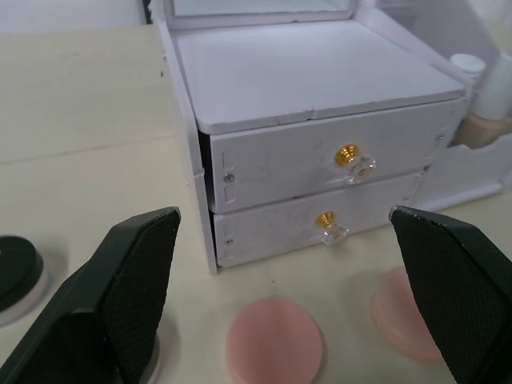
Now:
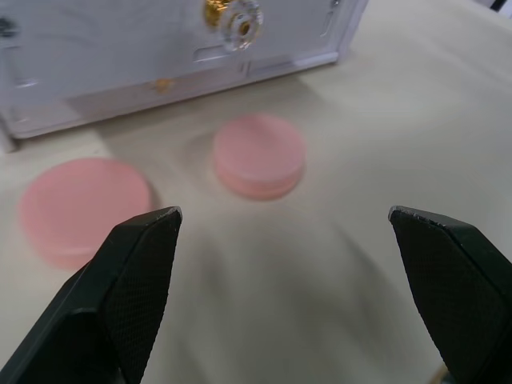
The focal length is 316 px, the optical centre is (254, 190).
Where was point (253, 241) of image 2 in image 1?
out of view
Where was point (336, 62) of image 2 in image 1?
[498, 193]
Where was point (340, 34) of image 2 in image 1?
[505, 167]
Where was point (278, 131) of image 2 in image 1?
hidden
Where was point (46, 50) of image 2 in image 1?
[259, 218]
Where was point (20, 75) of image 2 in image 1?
[238, 233]
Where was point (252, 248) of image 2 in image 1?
out of view
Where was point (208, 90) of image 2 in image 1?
[366, 227]
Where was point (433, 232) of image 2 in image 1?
on the gripper
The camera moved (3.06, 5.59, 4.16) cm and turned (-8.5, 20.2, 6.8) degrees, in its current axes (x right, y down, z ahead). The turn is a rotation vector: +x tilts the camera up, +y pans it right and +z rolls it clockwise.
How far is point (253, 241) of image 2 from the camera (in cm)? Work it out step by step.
Match in image 1: out of view, so can't triangulate
Depth by eye: about 15.7 cm
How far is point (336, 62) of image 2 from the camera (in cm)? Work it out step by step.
Match in image 1: (498, 193)
Lens distortion: small
With the camera's turn undone = (498, 193) rotated by (8.5, -20.2, -6.8) degrees = (352, 131)
Parallax in y = 131 - 62 = 69 px
Pixels from centre = 131 - 190 = -59 px
Depth = (focal length * move down - pixels from centre * move ahead) / parallax = (316 * 5.59 - (-59) * 4.16) / 69 = (1766.44 - (-245.44)) / 69 = 2011.88 / 69 = 29.2 cm
